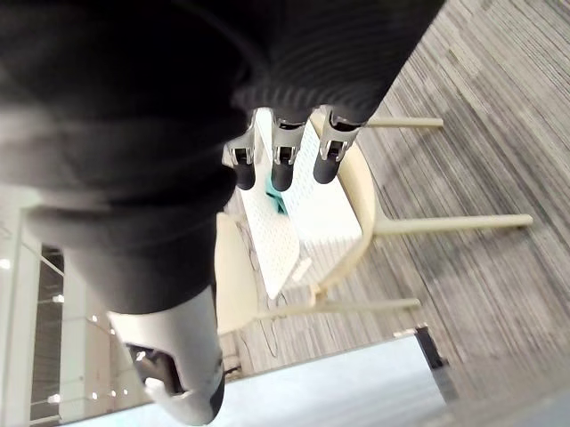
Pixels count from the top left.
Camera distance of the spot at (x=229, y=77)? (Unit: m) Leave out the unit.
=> 0.048
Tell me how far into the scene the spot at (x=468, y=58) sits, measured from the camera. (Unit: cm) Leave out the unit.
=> 70.7
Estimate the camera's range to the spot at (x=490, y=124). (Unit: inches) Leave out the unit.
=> 26.5
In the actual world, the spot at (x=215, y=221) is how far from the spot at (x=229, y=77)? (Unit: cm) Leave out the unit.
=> 3.0
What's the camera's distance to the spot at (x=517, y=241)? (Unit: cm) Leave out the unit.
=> 63.3
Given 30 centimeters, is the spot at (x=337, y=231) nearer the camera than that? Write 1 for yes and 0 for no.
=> 0
